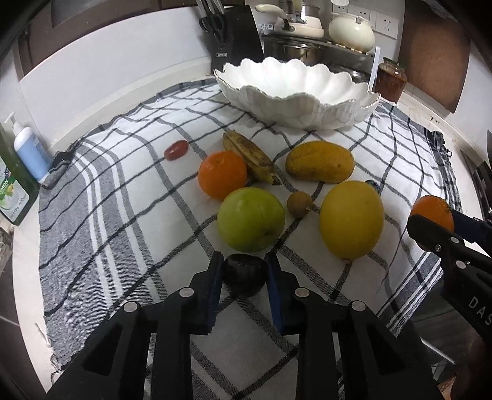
Input: Is it accurate to tell a viewer of this photo that the dark round fruit at (x=243, y=271) sits on the right side of the mango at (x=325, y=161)?
Output: No
Input: Using only one horizontal arrow key, which one, left or right, walks a crosshair from the green apple onto the mango?
Output: Right
Input: If the two were slid sideways, each keeping its distance from the camera, until they overlapped in the picture, which of the mango or the dark round fruit at (x=243, y=271) would be partly hidden?
Output: The mango
